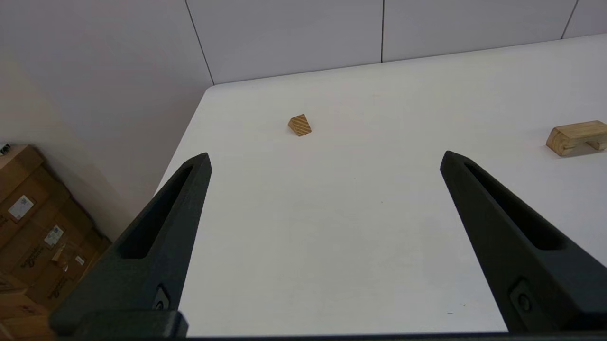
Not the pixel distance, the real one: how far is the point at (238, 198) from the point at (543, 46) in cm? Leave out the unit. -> 74.2
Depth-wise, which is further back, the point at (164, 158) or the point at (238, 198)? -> point at (164, 158)
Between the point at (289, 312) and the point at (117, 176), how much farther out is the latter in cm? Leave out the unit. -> 59.5
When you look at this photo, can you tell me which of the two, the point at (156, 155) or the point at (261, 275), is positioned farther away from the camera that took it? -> point at (156, 155)
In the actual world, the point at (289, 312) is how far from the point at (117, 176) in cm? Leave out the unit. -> 81.3
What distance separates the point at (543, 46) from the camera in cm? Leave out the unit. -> 67.5
